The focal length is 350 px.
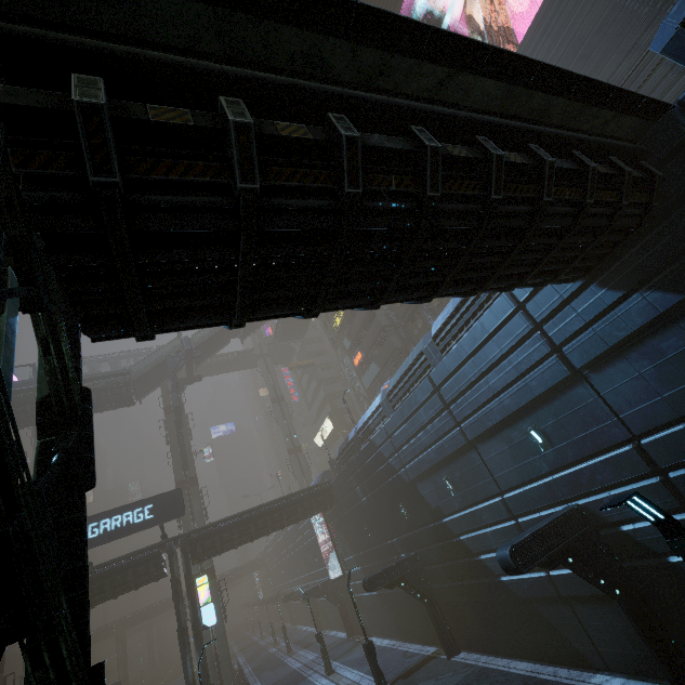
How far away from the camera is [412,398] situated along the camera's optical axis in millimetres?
18483

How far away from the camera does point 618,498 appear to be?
18.0 ft

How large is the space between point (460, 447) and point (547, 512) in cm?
413

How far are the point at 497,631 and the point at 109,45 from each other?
22587 millimetres

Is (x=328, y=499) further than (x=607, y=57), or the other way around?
(x=328, y=499)

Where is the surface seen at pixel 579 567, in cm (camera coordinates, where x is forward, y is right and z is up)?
(1027, 704, -668)

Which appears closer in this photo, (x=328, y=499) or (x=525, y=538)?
(x=525, y=538)

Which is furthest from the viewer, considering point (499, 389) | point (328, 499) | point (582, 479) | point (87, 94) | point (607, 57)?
point (328, 499)

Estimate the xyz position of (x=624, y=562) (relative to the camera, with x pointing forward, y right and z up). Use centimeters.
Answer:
(1050, 857, -666)

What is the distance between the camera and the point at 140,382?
3781 cm

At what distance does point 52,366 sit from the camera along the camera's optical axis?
15.1 feet

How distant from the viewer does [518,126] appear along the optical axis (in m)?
6.32

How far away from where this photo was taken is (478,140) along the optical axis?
18.3 ft

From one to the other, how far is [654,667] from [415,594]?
37.1ft

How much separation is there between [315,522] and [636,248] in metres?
37.4

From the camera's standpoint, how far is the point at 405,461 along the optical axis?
20069 mm

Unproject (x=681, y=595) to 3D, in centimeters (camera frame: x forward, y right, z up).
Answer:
(947, 927, -693)

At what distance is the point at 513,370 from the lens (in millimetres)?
12778

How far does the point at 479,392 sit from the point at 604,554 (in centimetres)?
624

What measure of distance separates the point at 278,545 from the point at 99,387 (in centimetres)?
3932

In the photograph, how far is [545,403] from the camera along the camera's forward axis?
12082 millimetres

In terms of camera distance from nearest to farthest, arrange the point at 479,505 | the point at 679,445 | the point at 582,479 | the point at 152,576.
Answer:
1. the point at 679,445
2. the point at 582,479
3. the point at 479,505
4. the point at 152,576

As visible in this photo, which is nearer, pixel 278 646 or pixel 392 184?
pixel 392 184
